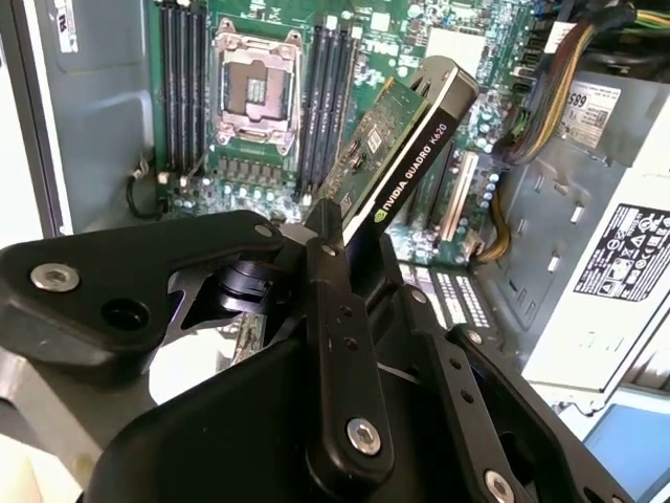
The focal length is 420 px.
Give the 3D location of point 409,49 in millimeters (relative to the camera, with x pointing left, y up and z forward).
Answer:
(-62, 165, 337)

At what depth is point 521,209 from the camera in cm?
35.1

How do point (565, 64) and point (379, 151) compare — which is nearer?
point (379, 151)

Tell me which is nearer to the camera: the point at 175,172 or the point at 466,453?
the point at 466,453

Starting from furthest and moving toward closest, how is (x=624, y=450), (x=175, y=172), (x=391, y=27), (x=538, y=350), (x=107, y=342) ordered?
(x=624, y=450)
(x=175, y=172)
(x=391, y=27)
(x=538, y=350)
(x=107, y=342)

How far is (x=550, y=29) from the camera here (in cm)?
31.0

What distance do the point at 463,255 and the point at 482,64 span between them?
0.18 metres

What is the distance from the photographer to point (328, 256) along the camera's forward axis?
11.3cm

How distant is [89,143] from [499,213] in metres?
0.34

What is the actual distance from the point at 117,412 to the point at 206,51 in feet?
1.13

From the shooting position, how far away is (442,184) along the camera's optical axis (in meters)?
0.39

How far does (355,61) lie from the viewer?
0.34 m

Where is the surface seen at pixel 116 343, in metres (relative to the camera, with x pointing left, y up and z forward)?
(0.033, -0.014, 0.062)

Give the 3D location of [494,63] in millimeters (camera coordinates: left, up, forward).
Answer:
(-133, 155, 340)

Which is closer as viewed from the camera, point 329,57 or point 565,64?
point 565,64

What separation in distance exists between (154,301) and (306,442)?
0.115 feet

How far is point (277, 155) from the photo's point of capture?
381mm

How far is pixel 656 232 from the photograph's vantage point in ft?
0.82

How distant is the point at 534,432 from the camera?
0.286 ft

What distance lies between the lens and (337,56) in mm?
339

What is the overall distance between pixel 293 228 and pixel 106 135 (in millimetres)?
245

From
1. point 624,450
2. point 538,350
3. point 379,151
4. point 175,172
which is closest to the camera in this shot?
point 379,151

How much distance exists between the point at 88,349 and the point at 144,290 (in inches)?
0.56
